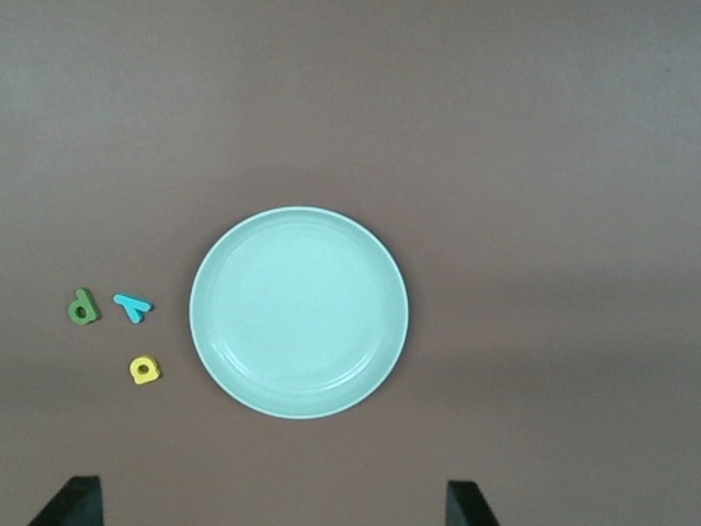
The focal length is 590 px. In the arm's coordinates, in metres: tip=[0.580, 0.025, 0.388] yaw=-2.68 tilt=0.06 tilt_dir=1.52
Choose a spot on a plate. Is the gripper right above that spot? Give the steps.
Plate: pixel (299, 300)
Spot straight below the gripper: (314, 275)
Offset right in the image ≈ -0.013 m
Offset up in the image ≈ -0.022 m
Image right, in the arm's axes = (cos(yaw), sin(yaw)) = (cos(-2.68), sin(-2.68)) = (-0.895, -0.445)
Image up, in the arm's axes = (-sin(yaw), cos(yaw)) = (0.445, -0.895)
Move = offset right × image right + offset up × image up = -0.013 × (-0.895, -0.445) + (-0.022) × (0.445, -0.895) = (0.002, 0.025) m
Goal = tip + move = (0.580, 0.025) + (0.002, 0.025) = (0.582, 0.050) m
Distance to move = √(0.002² + 0.025²) = 0.025 m
Lined up (within 0.02 m)? 0.025 ≥ 0.02, so no
